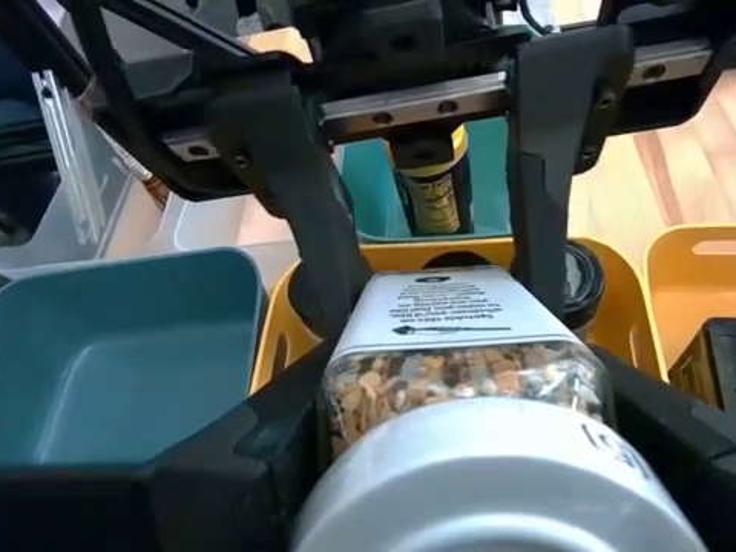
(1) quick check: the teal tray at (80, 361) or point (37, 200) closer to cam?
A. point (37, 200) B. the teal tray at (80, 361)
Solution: B
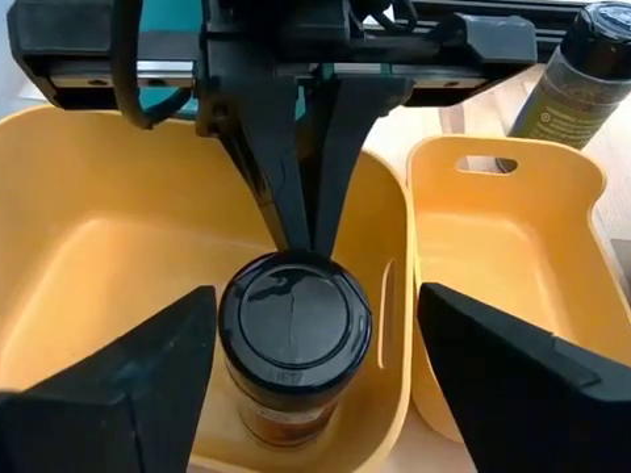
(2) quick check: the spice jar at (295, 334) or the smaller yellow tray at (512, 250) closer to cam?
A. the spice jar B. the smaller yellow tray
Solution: A
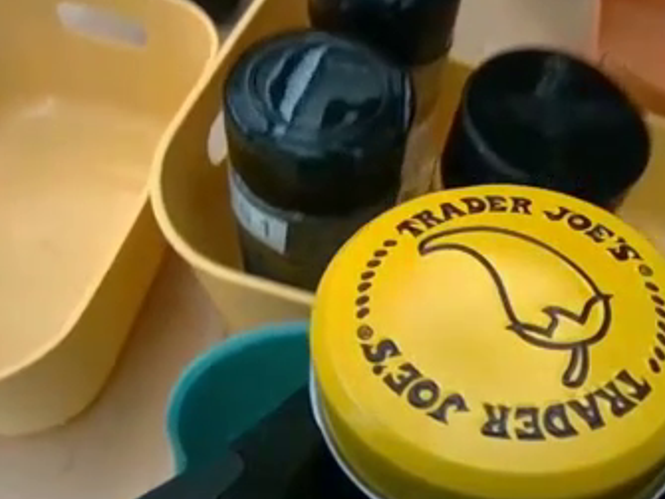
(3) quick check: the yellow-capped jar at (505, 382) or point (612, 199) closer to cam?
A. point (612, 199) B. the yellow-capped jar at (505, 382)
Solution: B
